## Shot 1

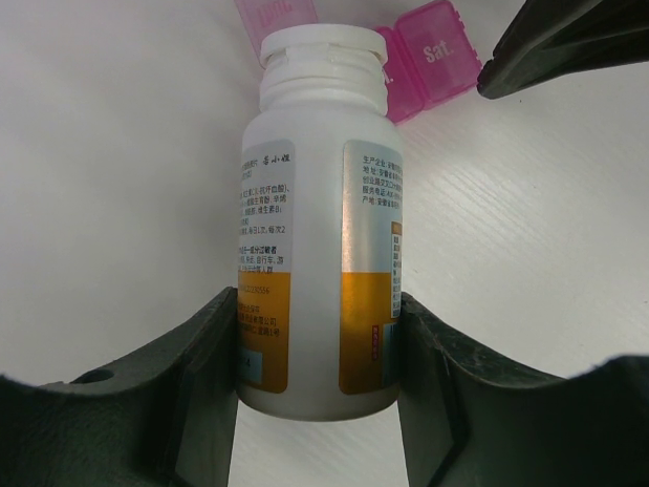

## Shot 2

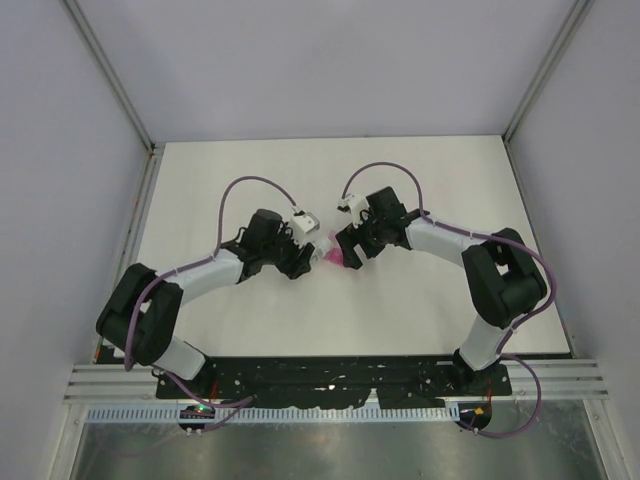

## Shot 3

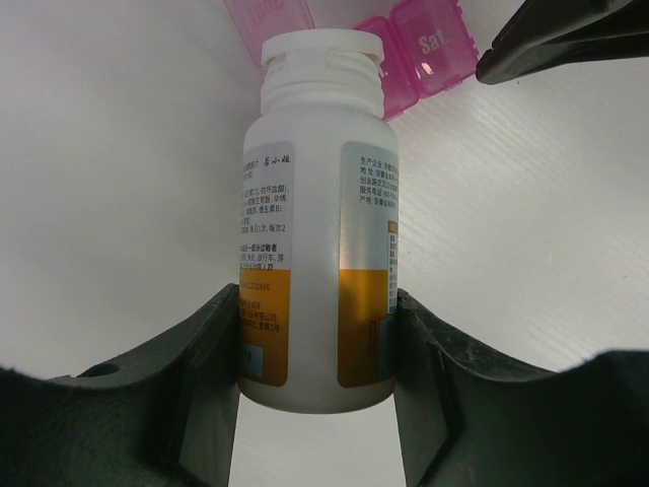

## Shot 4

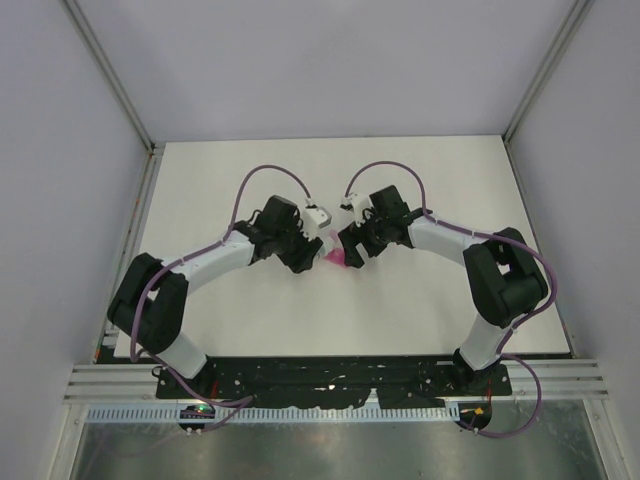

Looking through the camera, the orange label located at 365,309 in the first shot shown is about 10.8cm away.
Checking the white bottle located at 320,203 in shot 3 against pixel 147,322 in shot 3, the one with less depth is the white bottle located at 320,203 in shot 3.
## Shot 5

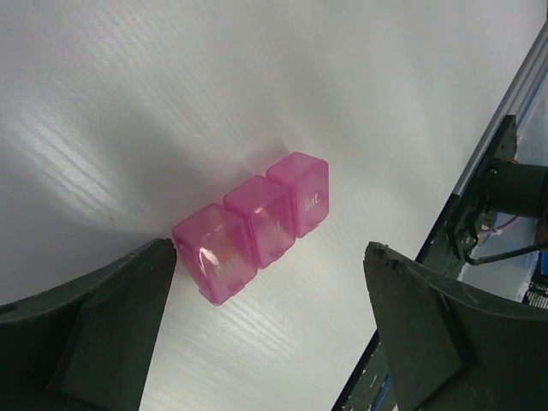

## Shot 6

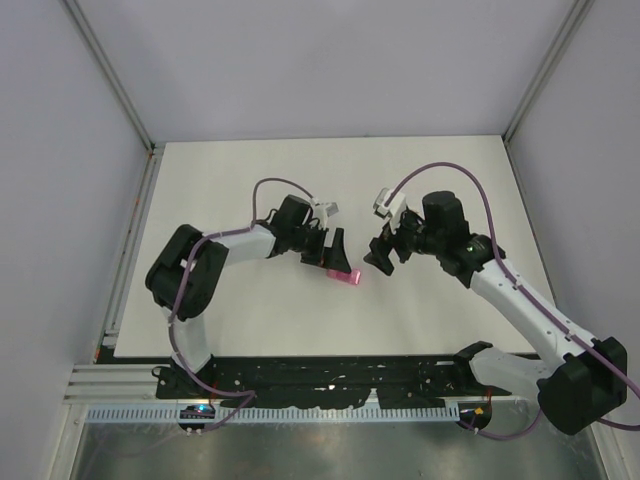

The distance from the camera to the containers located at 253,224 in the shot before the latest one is 14.7cm.
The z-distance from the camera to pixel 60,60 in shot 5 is 11.1cm.
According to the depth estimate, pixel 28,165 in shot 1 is 18.2cm from the camera.
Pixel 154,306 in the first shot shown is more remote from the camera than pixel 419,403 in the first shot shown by 8.5cm.
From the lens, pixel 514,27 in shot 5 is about 39.8cm away.
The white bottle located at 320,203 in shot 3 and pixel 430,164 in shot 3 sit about 10.8cm from each other.
